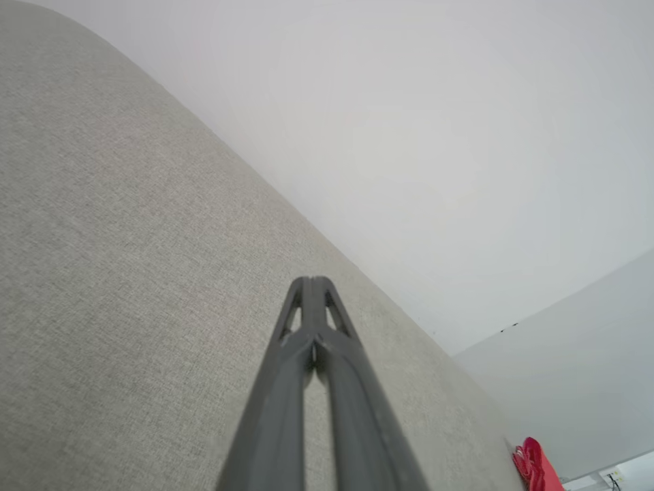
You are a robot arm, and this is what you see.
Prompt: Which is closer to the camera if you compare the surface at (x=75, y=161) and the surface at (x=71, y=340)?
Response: The surface at (x=71, y=340).

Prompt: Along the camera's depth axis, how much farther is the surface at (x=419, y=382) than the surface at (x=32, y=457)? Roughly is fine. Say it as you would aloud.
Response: Twenty-eight centimetres.

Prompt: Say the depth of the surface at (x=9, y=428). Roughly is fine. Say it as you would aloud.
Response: Fourteen centimetres.

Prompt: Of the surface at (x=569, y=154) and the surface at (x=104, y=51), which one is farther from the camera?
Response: The surface at (x=569, y=154).

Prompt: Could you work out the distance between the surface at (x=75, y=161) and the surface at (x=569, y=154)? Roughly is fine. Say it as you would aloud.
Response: Seventy-six centimetres.

